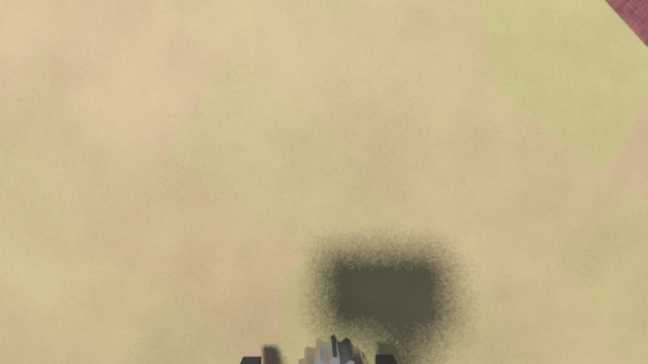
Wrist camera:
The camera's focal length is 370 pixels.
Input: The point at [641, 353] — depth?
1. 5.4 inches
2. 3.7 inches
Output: 1
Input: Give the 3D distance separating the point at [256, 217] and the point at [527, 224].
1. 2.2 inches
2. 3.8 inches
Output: 2
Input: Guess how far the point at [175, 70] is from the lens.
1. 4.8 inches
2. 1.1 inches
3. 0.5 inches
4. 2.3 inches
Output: 1
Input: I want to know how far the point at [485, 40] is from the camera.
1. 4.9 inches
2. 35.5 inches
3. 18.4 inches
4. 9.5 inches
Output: 1
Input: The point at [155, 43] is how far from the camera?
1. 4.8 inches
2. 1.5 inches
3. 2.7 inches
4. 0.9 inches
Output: 1
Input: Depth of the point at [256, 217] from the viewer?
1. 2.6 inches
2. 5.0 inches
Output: 2
